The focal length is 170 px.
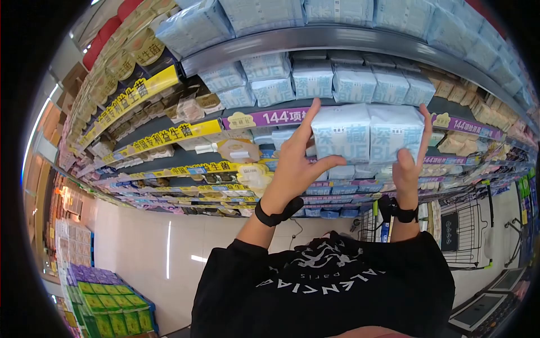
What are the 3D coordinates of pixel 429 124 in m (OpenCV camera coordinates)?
(0.229, -0.089, 0.198)

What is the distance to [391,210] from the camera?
343mm

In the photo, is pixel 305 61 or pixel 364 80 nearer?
pixel 364 80

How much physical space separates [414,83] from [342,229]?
1553 mm

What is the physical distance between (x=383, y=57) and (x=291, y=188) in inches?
17.12

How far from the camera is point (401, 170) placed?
0.23 metres

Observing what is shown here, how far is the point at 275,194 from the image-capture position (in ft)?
1.01

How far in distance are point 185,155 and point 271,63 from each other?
2.305 feet

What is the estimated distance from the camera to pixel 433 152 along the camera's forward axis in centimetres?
55.6

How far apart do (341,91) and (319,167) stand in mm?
194

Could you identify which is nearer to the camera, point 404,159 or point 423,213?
point 404,159

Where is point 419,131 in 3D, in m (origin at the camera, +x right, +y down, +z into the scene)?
(0.178, -0.064, 0.178)

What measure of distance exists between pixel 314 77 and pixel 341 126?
17.8cm

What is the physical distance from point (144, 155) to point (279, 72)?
2.890 feet

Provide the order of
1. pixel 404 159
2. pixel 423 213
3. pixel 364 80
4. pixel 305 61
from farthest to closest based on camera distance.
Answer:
1. pixel 423 213
2. pixel 305 61
3. pixel 364 80
4. pixel 404 159

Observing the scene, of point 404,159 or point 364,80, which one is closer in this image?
point 404,159

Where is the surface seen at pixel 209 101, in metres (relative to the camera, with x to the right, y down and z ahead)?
(-0.202, -0.200, 0.382)

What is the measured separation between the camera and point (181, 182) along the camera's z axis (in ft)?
3.31

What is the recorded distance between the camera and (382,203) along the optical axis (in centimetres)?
34.5

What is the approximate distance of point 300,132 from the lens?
251 mm

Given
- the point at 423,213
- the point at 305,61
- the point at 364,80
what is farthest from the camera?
the point at 423,213

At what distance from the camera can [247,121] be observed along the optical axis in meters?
0.41

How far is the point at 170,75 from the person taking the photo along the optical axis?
0.767 ft
